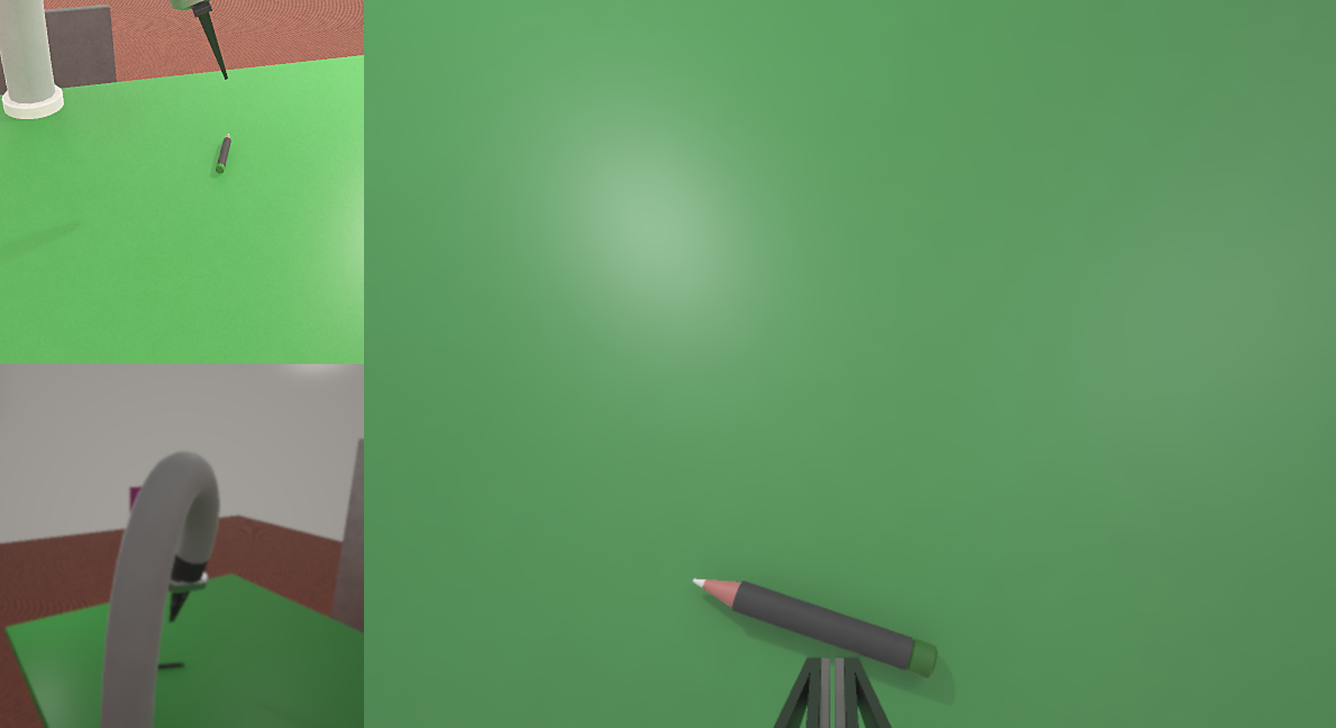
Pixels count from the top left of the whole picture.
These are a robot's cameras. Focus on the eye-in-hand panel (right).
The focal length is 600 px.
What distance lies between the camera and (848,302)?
0.266 metres

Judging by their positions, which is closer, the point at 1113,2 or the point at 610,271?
the point at 610,271

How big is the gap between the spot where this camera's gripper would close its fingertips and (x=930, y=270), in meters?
0.191

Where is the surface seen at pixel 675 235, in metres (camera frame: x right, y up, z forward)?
(-0.081, 0.060, 0.281)

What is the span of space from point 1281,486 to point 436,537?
1.078 feet

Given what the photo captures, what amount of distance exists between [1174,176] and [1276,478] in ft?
0.468

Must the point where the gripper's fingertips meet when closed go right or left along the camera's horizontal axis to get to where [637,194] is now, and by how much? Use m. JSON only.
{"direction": "left", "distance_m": 0.099}

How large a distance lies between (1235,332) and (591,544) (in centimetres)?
27.7

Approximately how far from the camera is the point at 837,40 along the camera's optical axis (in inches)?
12.65

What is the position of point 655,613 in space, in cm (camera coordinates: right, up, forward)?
(-7.2, -9.2, 22.3)

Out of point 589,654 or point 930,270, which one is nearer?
point 589,654

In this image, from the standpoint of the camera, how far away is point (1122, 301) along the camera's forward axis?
0.262m

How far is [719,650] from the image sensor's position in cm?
21.8

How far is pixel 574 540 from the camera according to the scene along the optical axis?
0.233 metres

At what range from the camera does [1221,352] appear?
0.829 ft

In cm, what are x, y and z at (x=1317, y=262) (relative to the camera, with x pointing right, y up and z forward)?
(20.6, 4.5, 26.7)

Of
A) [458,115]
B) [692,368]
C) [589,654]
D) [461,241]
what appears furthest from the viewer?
[458,115]

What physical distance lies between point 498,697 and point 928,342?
209mm

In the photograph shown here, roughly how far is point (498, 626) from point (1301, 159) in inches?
15.74

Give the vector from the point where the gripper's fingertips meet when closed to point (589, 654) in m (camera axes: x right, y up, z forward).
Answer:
(-0.091, -0.049, 0.107)

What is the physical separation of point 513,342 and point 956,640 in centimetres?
22.1

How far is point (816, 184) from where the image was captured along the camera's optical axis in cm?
28.9

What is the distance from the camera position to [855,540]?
0.230 metres

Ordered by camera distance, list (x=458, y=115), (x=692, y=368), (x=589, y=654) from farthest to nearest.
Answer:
(x=458, y=115)
(x=692, y=368)
(x=589, y=654)

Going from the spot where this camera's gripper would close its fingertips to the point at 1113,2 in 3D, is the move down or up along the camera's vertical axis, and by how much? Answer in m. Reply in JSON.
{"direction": "up", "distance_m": 0.252}

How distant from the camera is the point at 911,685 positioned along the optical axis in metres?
0.212
